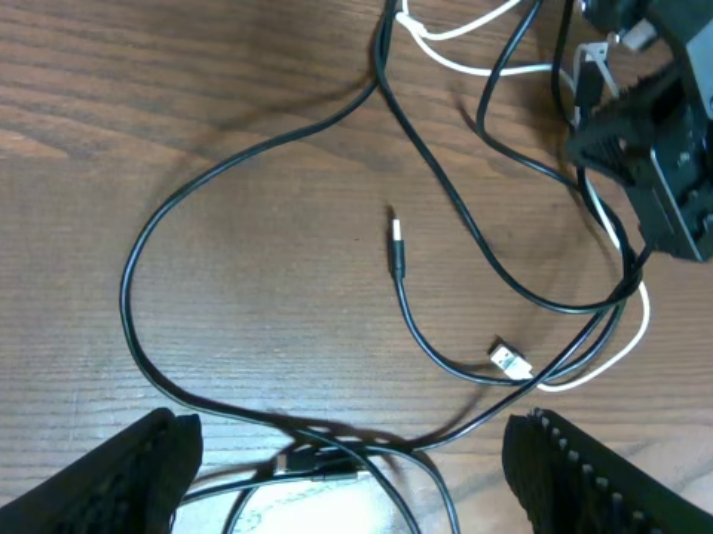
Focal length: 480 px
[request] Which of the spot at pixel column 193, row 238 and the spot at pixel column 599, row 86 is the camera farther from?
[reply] The spot at pixel column 599, row 86, I'd say.
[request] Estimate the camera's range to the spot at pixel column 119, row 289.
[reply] Close to 25 centimeters.
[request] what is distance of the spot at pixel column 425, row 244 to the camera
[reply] Close to 30 centimeters.
